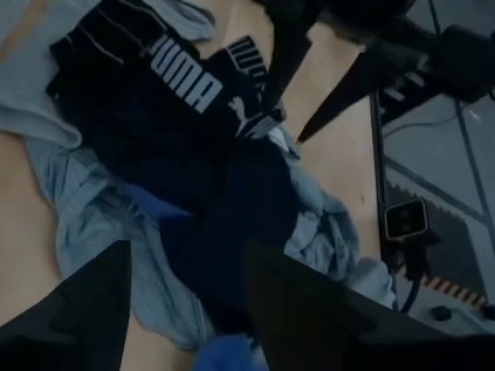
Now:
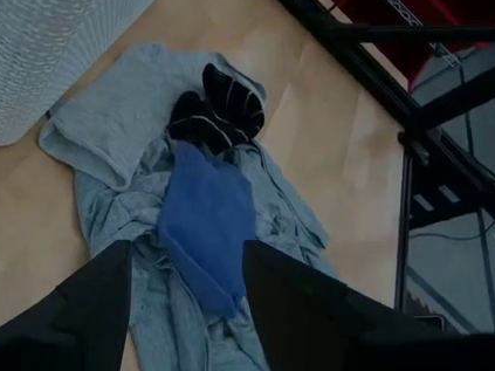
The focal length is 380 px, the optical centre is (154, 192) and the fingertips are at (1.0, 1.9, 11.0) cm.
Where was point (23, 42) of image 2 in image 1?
out of view
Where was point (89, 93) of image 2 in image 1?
[19, 51]
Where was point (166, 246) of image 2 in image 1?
[134, 194]
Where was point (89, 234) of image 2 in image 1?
[53, 198]
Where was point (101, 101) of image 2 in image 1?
[33, 58]
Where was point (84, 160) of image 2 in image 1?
[31, 125]
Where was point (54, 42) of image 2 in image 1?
out of view
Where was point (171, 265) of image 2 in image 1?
[143, 211]
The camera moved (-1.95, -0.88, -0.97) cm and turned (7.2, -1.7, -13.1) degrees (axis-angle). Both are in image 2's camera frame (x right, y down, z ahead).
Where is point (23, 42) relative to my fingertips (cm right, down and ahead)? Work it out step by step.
In image 1: out of view, so can't triangulate
Estimated depth ≈ 18.1 cm
Right of the camera = (x − centre x) × depth / focal length = (23 − 154) × 18.1 / 380 = -6.2 cm
Down from the camera = (y − centre y) × depth / focal length = (42 − 192) × 18.1 / 380 = -7.1 cm
Offset = (right, down, depth) − fingertips = (-6.2, -7.1, 18.1) − (1.0, 1.9, 11.0) = (-7.2, -9.0, 7.1) cm
Between the fingers? no
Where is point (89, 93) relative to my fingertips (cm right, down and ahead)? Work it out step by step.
In image 1: (19, 51)
Lens distortion: small
With the camera's turn undone = (19, 51) rotated by (-7.2, 1.7, 13.1) degrees = (65, 80)
Disparity in x = 65 − 89 = -24 px
Pixels from centre = 65 − 154 = -89 px
Depth = (focal length × move right − pixels from centre × move ahead) / disparity = (380 × (-1.95) − (-89) × (-0.97)) / (-24) = (-741 − 86.33) / (-24) = -827.33 / (-24) = 34.5 cm
Right of the camera = (x − centre x) × depth / focal length = (89 − 154) × 34.5 / 380 = -5.9 cm
Down from the camera = (y − centre y) × depth / focal length = (93 − 192) × 34.5 / 380 = -9.0 cm
Offset = (right, down, depth) − fingertips = (-5.9, -9.0, 34.5) − (1.0, 1.9, 11.0) = (-6.9, -10.9, 23.5) cm
Between the fingers? no
